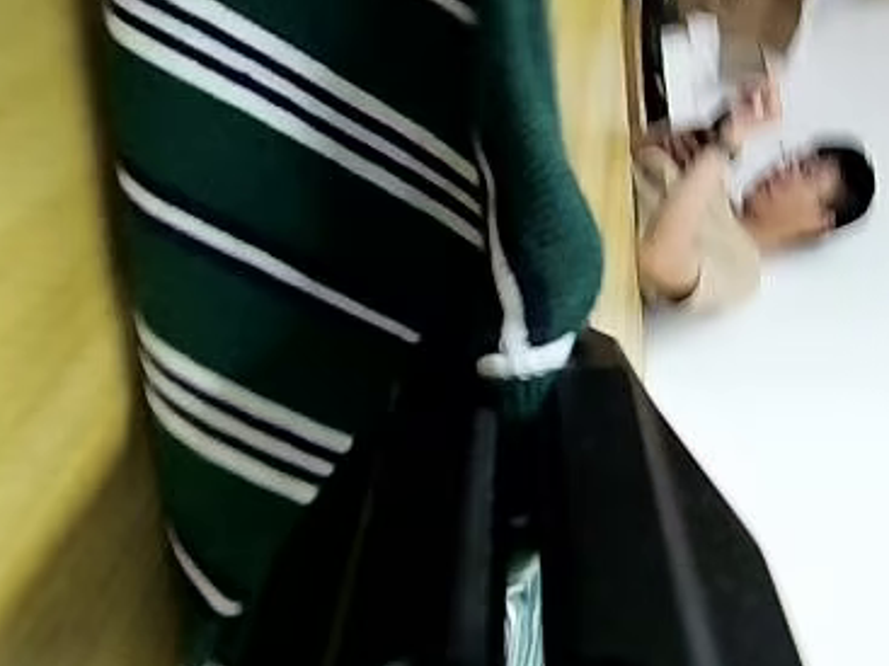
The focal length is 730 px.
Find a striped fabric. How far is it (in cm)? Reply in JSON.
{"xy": [347, 187], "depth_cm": 8.8}
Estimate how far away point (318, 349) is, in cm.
9.2
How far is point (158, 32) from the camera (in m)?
0.081
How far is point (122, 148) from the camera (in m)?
0.085
